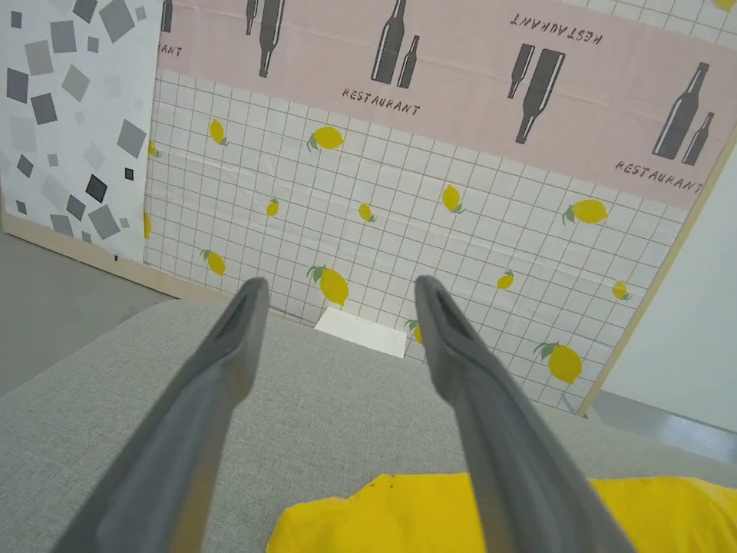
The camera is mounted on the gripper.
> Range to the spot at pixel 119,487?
The camera is 2.2 inches from the spot at pixel 119,487.
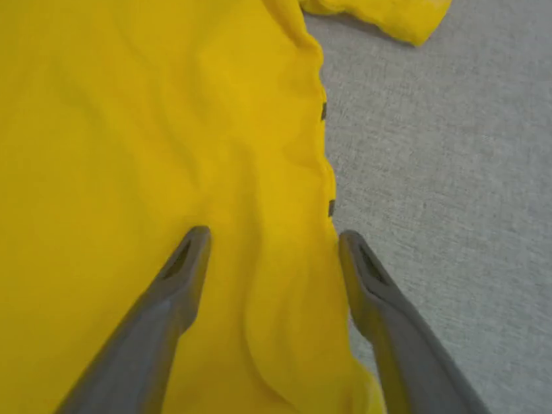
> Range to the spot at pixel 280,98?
The camera is 5.0 inches from the spot at pixel 280,98.
